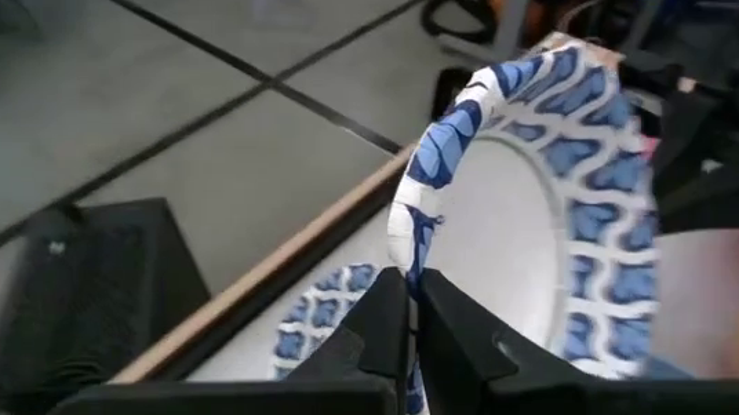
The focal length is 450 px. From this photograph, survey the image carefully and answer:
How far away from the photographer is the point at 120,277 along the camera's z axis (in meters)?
0.739

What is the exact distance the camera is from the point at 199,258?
146.2 cm

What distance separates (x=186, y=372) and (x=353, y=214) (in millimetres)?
221

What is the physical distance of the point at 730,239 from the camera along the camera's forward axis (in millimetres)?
485

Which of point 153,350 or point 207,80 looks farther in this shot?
point 207,80

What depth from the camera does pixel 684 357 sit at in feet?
1.293

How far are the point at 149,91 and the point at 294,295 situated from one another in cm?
202.9

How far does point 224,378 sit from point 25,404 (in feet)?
1.248

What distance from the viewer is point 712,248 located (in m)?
0.476

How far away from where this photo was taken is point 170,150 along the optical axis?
1.820 m

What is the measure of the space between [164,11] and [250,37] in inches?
25.46

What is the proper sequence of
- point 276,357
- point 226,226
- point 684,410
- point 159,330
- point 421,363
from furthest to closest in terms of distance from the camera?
1. point 226,226
2. point 159,330
3. point 276,357
4. point 421,363
5. point 684,410

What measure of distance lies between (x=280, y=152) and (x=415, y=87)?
76.7cm

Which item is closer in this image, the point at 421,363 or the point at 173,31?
the point at 421,363

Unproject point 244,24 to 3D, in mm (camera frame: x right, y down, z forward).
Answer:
(-724, -1060, 2581)

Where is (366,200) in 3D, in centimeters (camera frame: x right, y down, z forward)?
(-0.4, -0.8, 49.7)

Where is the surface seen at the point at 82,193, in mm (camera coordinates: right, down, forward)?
(-1074, -51, 1651)

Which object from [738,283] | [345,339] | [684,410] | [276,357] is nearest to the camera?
[684,410]

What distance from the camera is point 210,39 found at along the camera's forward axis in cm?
245.7

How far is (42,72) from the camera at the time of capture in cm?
216.8

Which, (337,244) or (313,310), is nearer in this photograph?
(313,310)

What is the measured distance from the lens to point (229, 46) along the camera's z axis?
7.885ft

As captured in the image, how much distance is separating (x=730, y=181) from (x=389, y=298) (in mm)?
232
